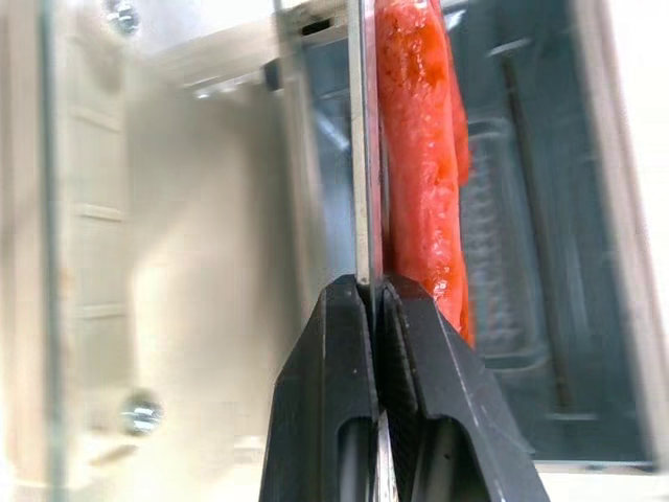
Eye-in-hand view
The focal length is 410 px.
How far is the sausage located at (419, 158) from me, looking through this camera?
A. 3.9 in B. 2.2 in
A
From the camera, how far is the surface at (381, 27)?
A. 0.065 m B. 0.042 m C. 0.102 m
C
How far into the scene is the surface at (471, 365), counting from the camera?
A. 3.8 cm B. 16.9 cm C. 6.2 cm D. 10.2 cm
C
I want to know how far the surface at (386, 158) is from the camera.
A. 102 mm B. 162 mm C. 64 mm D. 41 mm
A
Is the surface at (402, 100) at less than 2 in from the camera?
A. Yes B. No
B
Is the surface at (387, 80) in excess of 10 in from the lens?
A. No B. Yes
A
